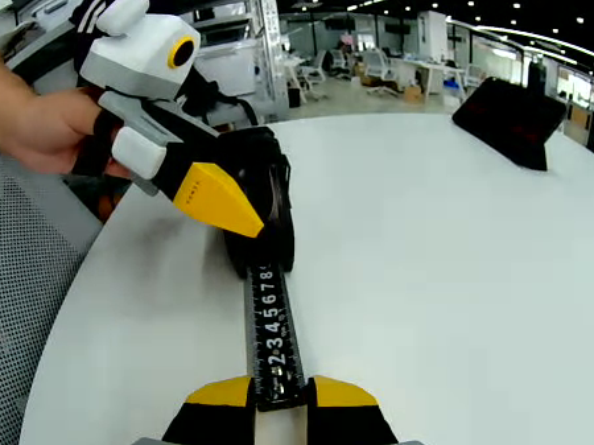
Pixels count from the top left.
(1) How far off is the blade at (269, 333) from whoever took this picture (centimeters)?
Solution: 13.2cm
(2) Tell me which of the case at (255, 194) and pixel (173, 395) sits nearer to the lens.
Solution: pixel (173, 395)
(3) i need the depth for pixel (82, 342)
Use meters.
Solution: 0.141m
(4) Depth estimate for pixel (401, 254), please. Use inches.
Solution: 7.7in
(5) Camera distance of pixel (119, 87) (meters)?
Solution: 0.138m
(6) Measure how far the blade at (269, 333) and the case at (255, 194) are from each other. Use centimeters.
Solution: 8.2cm
